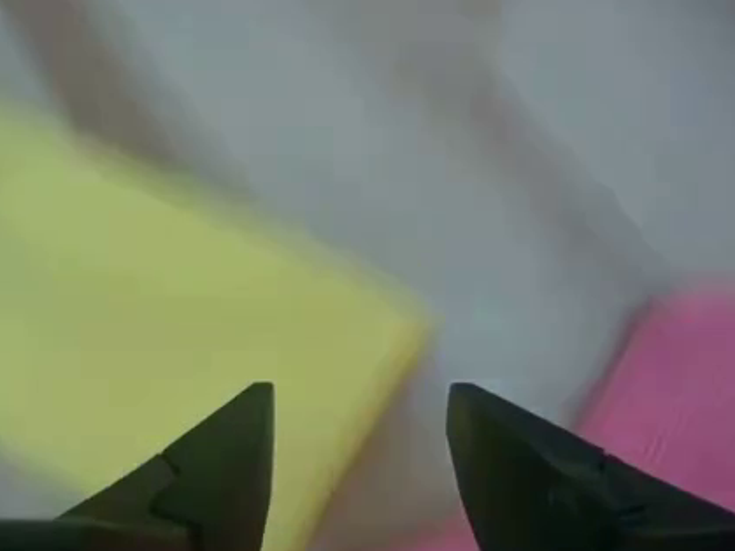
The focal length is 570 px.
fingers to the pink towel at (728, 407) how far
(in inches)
4.6
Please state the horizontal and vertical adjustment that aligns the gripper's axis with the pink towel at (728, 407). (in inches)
4.2 right and 1.0 down
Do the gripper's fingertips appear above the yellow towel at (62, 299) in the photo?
no
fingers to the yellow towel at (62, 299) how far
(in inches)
5.7
